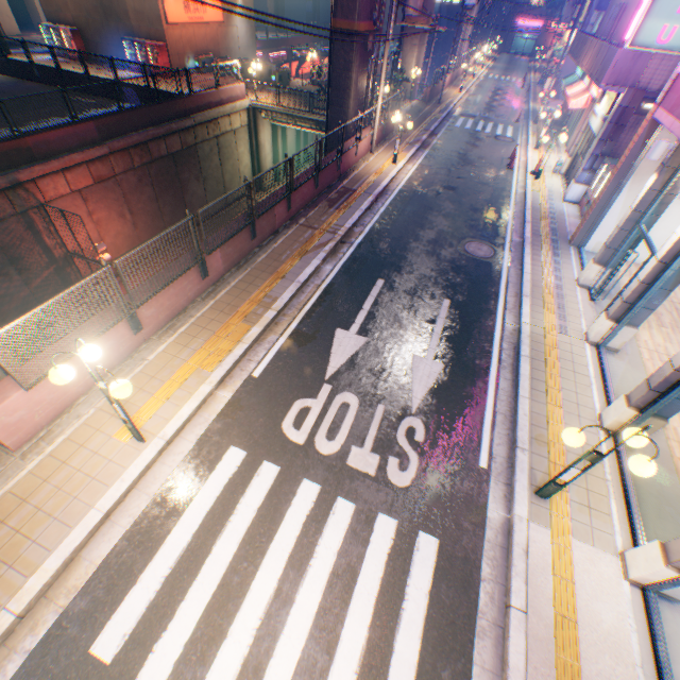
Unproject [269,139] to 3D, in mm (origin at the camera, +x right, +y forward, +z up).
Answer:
(-5452, 26234, 15454)

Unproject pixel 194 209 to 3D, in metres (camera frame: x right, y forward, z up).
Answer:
(-9.60, 22.50, 8.61)

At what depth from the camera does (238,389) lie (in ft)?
24.6

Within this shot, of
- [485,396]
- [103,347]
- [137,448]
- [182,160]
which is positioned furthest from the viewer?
[182,160]

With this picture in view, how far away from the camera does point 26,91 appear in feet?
68.8

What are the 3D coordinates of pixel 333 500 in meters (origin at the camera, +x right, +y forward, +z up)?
(-0.12, 6.02, -2.85)

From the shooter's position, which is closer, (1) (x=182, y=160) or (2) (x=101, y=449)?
(2) (x=101, y=449)

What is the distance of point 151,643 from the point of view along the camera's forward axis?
15.0ft

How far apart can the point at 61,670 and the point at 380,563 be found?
438 cm

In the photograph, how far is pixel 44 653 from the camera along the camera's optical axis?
4.41 m

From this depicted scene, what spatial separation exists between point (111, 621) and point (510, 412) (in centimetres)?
790

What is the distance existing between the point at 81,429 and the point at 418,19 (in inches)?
1323

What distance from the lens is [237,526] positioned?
5.62m

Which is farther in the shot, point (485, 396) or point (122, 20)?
point (122, 20)

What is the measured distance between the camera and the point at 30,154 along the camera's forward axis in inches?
531

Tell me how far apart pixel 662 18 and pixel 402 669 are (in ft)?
47.7

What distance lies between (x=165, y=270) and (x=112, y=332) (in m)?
2.06

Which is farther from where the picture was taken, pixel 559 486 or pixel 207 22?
pixel 207 22

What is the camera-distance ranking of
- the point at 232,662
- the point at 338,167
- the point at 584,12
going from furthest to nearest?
the point at 584,12 > the point at 338,167 > the point at 232,662

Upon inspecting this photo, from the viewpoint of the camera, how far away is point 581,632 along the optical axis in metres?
4.84

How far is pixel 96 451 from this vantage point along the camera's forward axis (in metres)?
6.08

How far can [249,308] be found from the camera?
904 centimetres

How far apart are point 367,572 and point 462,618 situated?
59.0 inches
